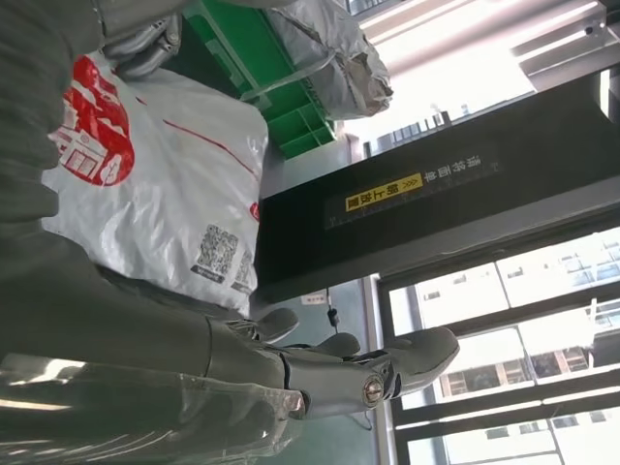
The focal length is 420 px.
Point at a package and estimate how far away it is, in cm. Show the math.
Location: (328, 47)
Endpoints: (310, 70), (363, 36)
Apparent size = sqrt((363 - 310)**2 + (70 - 36)**2) = 63 px
True size ~ 8.6 cm
Depth = focal length * true size / apparent size = 420 * 8.6 / 63 = 57.3 cm
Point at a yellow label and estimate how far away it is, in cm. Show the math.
Location: (383, 193)
Endpoints: (346, 205), (421, 179)
Apparent size = sqrt((421 - 346)**2 + (205 - 179)**2) = 79 px
True size ~ 9.0 cm
Depth = focal length * true size / apparent size = 420 * 9.0 / 79 = 47.8 cm
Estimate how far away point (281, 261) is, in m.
0.481
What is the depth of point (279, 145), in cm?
67.8
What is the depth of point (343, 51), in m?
0.550
